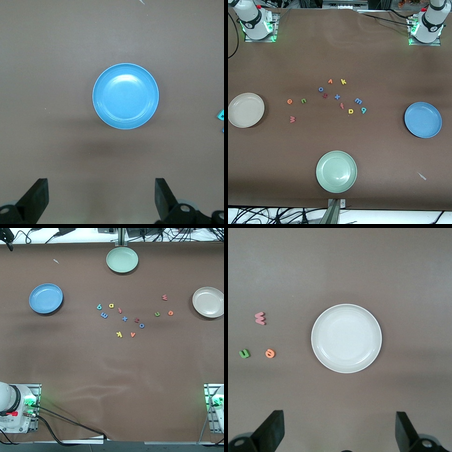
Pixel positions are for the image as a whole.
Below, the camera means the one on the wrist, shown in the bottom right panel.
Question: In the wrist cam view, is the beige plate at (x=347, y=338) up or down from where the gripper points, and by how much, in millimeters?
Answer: up: 38

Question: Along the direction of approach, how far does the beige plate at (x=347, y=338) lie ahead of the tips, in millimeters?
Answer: 398

